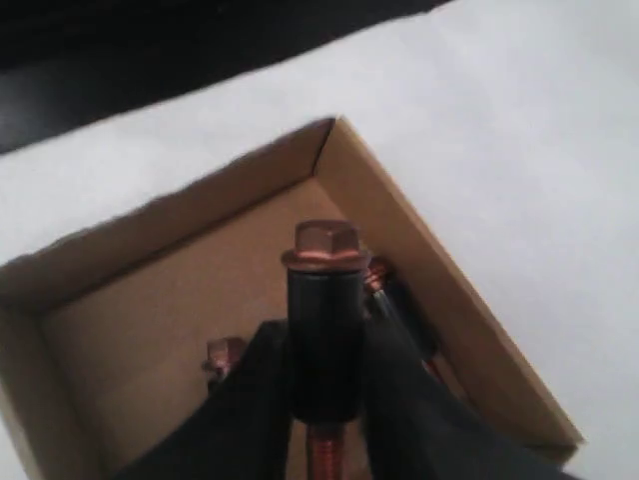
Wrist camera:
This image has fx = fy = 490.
> Quick one: depth of the bolt seen at (321,242)?
0.102 m
> Estimate the distance between the camera and pixel (77,78).
0.295 m
> What is the true 3D distance from the bolt seen at (321,242) to pixel (359,379)?
0.032 m
> Can you tell how far pixel (200,225) is from the camera?
0.261 m
> Pixel (161,391) is how far from the camera?
0.230 m
> Need the farther of pixel (467,187) and pixel (359,379) from the camera.
Pixel (467,187)
> How far is pixel (492,446) from where the picture was taken?
0.067 m
